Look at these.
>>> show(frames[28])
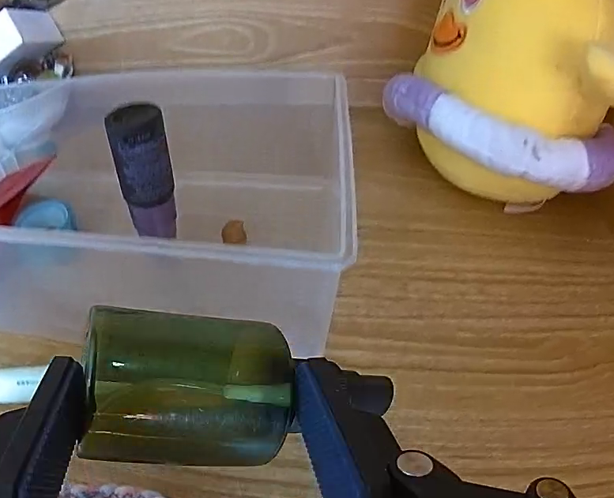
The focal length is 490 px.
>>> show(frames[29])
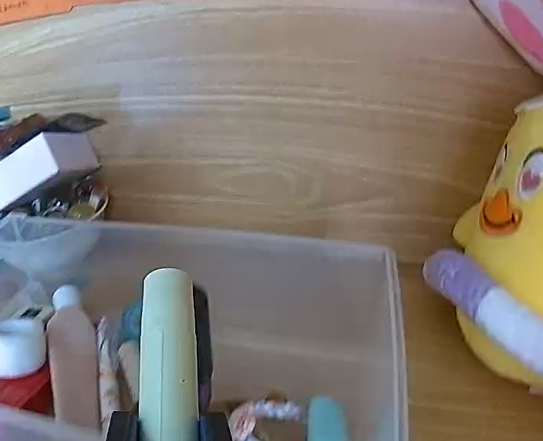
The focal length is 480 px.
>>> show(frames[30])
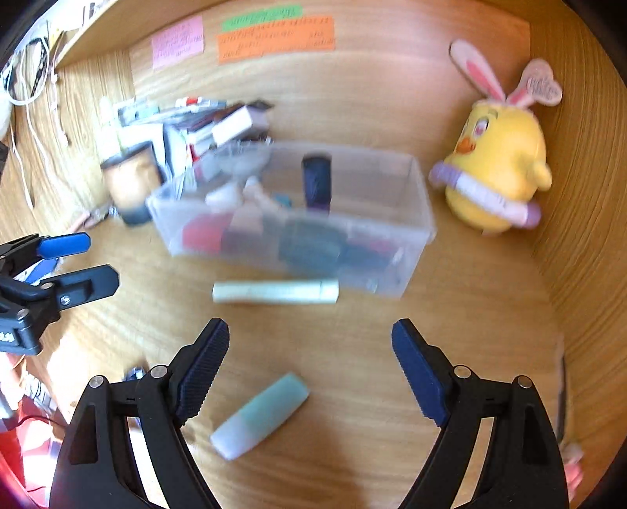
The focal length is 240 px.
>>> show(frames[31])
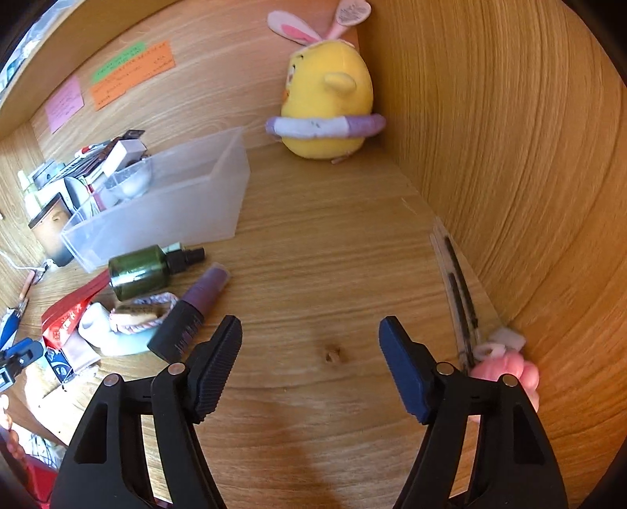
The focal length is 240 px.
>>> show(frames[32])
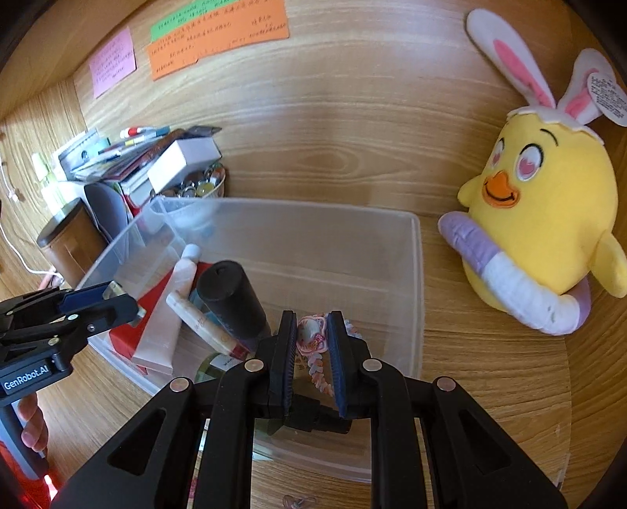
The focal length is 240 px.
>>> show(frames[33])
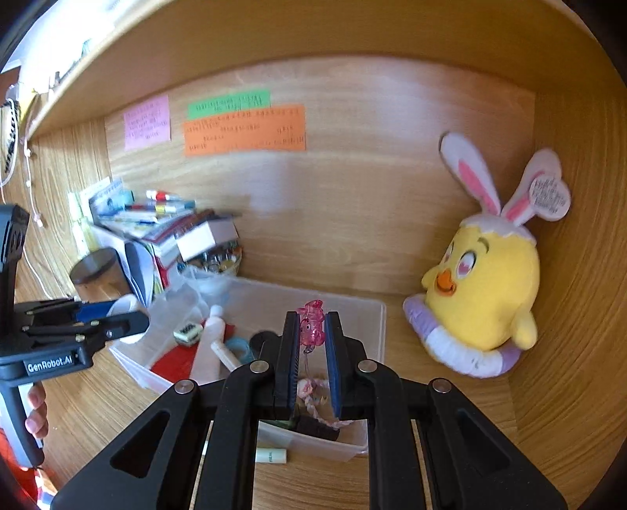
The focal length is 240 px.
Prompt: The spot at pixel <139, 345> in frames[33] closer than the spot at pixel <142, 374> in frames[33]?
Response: no

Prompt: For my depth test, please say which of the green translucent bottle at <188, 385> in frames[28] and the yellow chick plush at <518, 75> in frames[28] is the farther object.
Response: the yellow chick plush

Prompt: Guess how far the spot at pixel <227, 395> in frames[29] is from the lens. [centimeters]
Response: 26.3 centimetres

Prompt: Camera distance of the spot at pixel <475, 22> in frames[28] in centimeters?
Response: 24.0 centimetres

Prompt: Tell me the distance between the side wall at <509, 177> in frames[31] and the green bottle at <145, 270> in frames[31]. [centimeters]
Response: 28.0 centimetres

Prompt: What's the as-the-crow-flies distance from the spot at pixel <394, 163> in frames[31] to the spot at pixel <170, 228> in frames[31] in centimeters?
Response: 29.2 centimetres

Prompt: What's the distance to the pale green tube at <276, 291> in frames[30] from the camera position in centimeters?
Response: 19.6 centimetres

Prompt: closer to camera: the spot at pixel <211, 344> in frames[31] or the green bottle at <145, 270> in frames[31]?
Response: the spot at pixel <211, 344> in frames[31]

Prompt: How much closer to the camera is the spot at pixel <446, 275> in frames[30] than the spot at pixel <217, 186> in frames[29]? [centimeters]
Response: 17.9 centimetres

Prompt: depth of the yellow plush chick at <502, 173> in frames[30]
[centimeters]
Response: 18.4 centimetres

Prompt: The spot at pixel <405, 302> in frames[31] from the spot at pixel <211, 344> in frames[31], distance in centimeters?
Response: 12.9 centimetres

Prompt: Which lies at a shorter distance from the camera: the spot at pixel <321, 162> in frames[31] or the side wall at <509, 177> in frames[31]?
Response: the side wall at <509, 177> in frames[31]

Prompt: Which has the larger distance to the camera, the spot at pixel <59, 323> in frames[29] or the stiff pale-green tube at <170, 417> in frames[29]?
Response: the spot at pixel <59, 323> in frames[29]

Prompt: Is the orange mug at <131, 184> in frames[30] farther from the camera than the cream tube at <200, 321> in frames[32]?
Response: yes

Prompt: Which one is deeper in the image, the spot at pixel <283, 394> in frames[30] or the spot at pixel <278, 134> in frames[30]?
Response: the spot at pixel <278, 134> in frames[30]

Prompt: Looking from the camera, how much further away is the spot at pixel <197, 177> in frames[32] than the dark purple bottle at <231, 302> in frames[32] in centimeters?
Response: 16.2 centimetres

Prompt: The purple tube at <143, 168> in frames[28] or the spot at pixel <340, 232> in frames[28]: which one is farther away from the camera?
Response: the purple tube at <143, 168> in frames[28]

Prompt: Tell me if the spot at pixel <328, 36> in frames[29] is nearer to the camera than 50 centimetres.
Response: yes

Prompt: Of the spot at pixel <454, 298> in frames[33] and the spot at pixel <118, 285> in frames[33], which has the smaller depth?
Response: the spot at pixel <454, 298> in frames[33]

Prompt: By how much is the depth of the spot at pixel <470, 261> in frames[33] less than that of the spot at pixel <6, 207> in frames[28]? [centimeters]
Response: 4.6 centimetres

